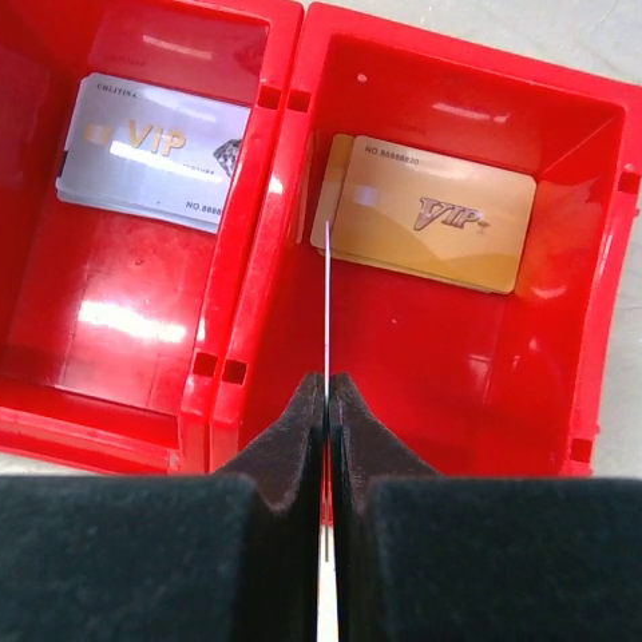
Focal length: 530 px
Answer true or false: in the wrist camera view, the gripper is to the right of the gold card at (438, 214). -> False
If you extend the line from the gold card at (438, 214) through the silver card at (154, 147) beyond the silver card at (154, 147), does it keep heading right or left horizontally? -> Left
